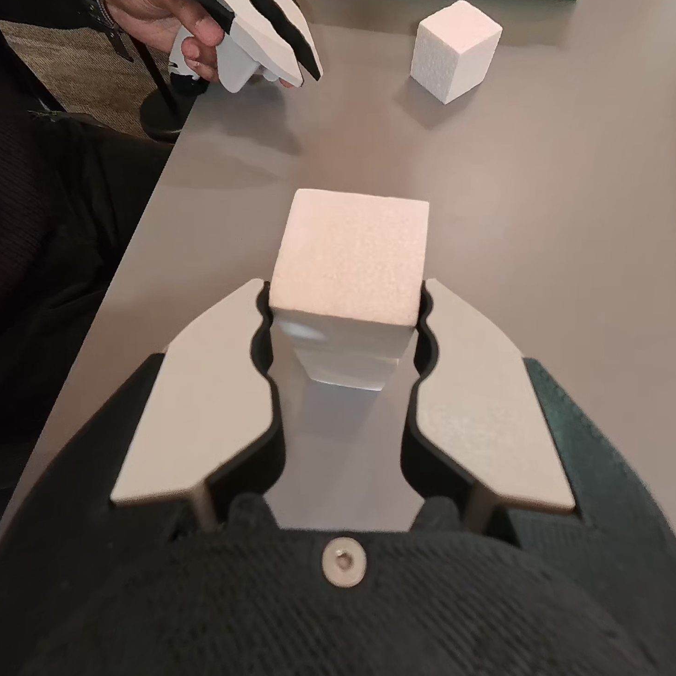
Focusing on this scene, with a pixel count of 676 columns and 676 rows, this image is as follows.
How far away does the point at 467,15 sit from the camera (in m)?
0.284

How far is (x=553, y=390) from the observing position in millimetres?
84

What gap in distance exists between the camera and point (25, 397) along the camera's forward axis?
1.117 feet

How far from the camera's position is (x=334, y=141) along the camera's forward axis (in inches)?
12.37

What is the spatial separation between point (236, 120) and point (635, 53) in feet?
1.275

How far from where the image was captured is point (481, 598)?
0.050 meters

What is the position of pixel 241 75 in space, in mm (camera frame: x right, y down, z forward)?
(-74, -203, 268)

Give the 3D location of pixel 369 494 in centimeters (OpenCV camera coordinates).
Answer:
(2.0, 9.6, 24.3)

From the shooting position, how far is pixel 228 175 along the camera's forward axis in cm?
30.9

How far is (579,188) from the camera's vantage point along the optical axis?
0.964 ft

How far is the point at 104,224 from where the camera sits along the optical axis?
15.41 inches

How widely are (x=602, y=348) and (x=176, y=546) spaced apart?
0.965 feet

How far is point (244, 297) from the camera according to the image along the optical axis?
114 millimetres

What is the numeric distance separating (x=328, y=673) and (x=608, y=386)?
280mm

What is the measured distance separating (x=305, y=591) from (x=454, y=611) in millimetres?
19

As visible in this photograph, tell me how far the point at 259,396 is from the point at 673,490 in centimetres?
28.5

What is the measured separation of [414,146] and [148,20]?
243mm

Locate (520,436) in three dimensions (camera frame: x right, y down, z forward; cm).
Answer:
(3.6, 1.9, 7.4)
